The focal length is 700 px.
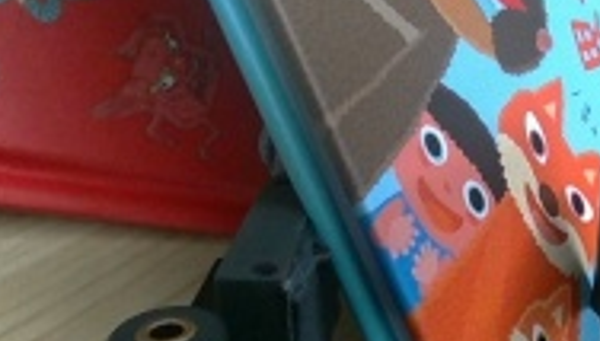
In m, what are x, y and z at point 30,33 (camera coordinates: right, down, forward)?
(-0.045, -0.023, 0.127)

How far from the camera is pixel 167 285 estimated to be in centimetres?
14.2

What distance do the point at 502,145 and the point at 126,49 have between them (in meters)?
0.07

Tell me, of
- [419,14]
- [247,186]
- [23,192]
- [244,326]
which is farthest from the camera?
[247,186]

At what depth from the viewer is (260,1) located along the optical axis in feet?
0.27

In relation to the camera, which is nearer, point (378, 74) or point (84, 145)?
point (378, 74)

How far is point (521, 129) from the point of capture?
0.359 ft

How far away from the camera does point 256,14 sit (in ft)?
0.27

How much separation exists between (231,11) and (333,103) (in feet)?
0.05

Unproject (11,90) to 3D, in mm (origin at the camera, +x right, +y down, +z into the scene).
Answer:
(-47, -13, 124)

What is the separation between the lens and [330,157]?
0.08 m

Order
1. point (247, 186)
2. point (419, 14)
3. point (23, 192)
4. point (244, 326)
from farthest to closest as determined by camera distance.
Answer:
1. point (247, 186)
2. point (23, 192)
3. point (419, 14)
4. point (244, 326)

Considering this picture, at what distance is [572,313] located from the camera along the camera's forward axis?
0.339 ft

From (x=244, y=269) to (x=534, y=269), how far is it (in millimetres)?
46

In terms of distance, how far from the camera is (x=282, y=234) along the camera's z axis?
8.3cm

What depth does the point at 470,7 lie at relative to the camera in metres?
0.11

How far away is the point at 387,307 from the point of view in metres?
0.08

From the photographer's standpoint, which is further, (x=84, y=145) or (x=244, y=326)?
(x=84, y=145)

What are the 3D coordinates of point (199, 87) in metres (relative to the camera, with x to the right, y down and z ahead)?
(-0.019, -0.016, 0.141)

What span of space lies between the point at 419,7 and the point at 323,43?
0.02 metres

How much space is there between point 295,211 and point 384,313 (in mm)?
17

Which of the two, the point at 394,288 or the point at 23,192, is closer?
the point at 394,288

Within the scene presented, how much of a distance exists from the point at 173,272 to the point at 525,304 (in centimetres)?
7.5
